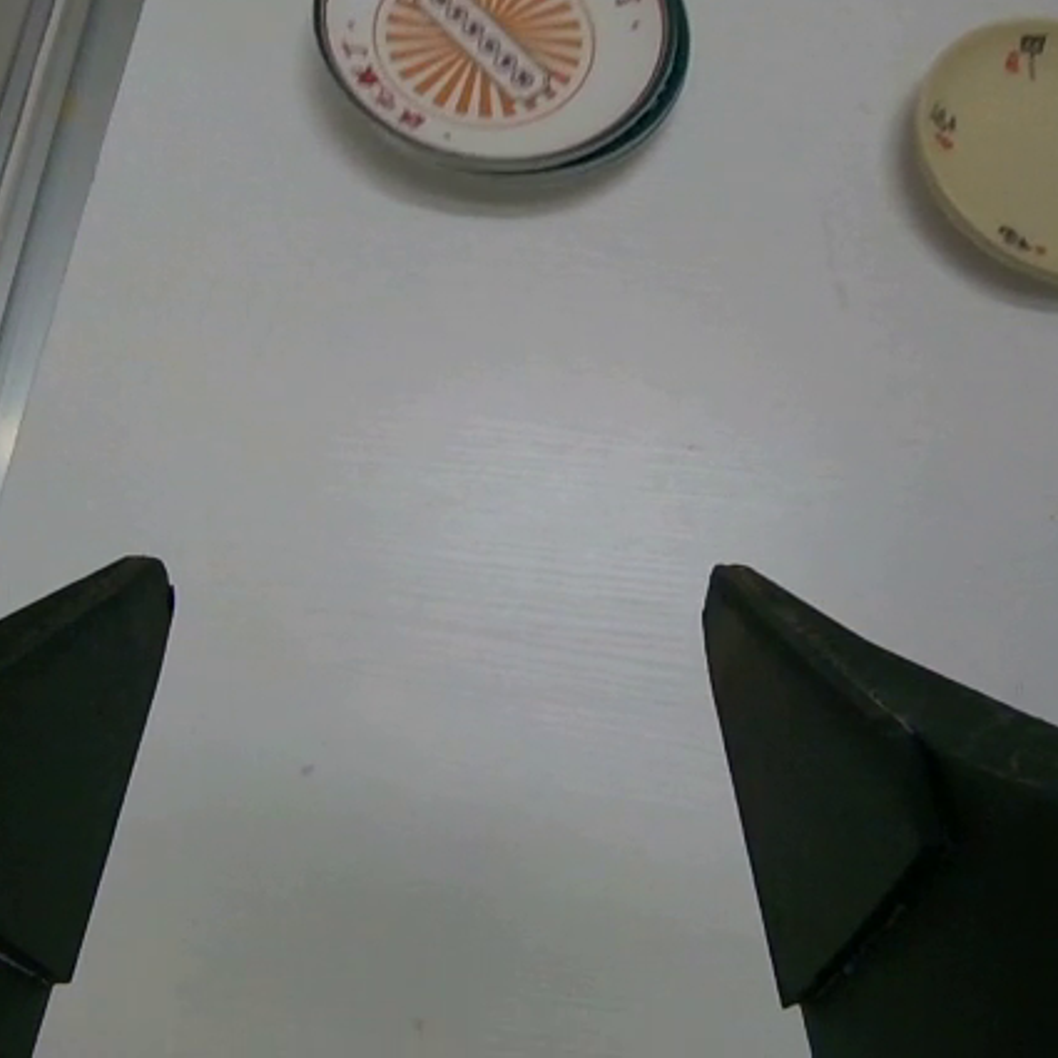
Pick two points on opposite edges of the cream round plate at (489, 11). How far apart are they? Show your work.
Physical span: about 17.9 cm
Opposite edges: (317, 23), (668, 23)
Span in the image = 668 - 317 = 351 px
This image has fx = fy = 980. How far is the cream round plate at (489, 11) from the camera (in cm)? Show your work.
Depth = focal length * physical span / span in the image = 980 * 17.9 / 351 = 50.0 cm
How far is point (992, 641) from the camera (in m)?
0.419
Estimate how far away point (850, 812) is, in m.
0.091
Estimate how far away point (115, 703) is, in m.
0.130
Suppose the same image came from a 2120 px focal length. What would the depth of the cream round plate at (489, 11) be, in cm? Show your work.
Depth = focal length * physical span / span in the image = 2120 * 17.9 / 351 = 108.1 cm
